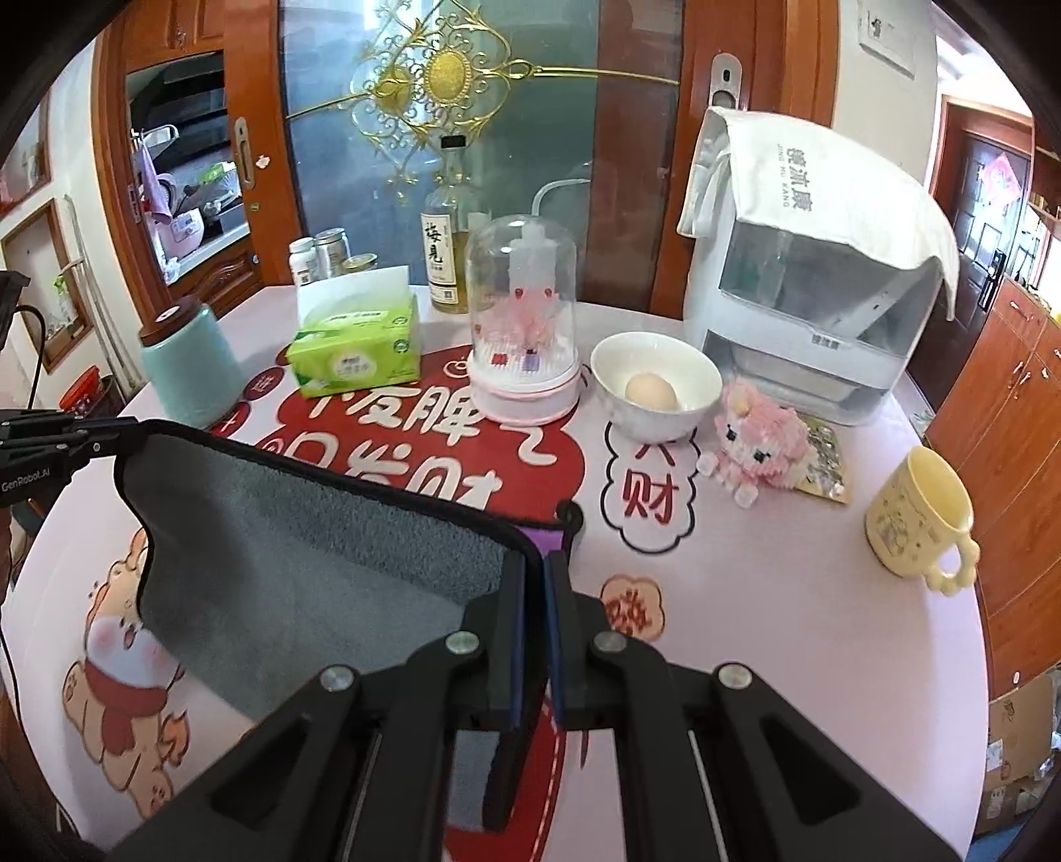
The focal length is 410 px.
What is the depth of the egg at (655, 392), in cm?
34.0
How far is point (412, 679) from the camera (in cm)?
7.0
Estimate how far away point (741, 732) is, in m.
0.051
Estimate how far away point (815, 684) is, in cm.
19.7
